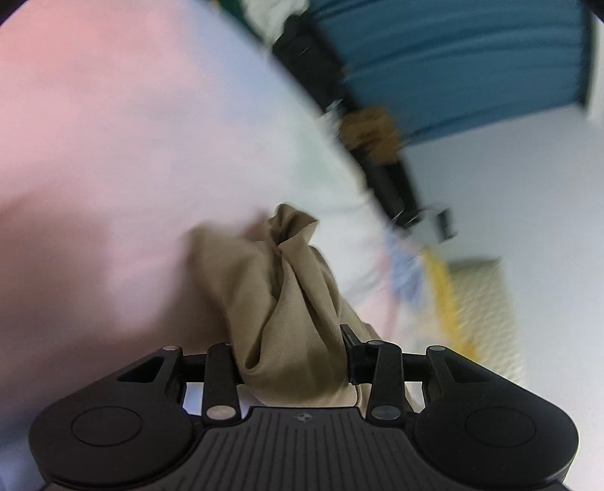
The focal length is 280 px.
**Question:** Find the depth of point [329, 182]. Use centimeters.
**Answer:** 37.2 centimeters

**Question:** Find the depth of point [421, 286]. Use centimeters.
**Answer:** 88.6 centimeters

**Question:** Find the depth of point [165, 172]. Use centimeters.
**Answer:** 14.6 centimeters

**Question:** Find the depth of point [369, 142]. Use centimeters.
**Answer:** 140.2 centimeters

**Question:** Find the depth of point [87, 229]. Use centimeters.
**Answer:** 9.9 centimeters

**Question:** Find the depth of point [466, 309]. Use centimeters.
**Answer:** 114.8 centimeters

